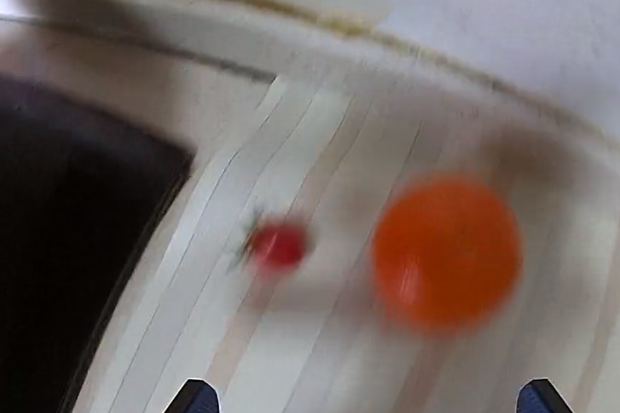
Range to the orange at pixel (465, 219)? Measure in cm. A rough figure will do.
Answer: 18 cm
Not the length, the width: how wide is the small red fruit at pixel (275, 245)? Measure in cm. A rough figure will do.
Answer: 3 cm
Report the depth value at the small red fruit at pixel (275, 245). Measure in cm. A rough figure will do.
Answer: 22 cm
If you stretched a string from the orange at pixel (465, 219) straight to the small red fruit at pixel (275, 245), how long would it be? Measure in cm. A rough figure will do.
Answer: 9 cm
